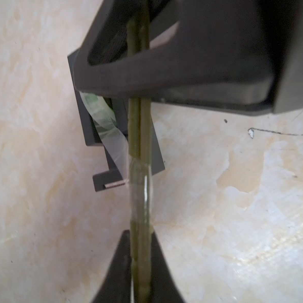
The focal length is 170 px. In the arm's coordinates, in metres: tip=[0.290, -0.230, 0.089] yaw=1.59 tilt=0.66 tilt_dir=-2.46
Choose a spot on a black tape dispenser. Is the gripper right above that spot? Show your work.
Black tape dispenser: at (86, 122)
Spot straight below the gripper: (170, 201)
Gap right in the image ≈ -0.055 m
Gap up in the image ≈ 0.068 m
Image right, in the arm's axes = (cos(yaw), sin(yaw)) = (cos(1.59), sin(1.59)) = (-0.019, 1.000)
Image up, in the arm's axes = (-sin(yaw), cos(yaw)) = (-1.000, -0.019)
Move = gap right × image right + gap up × image up = -0.055 × (-0.019, 1.000) + 0.068 × (-1.000, -0.019) = (-0.067, -0.056) m
Target = tip + move = (0.290, -0.230) + (-0.067, -0.056) = (0.223, -0.286) m
Length of the move = √((-0.067)² + (-0.056)²) = 0.087 m
Lined up (within 0.02 m)? 0.087 ≥ 0.02, so no
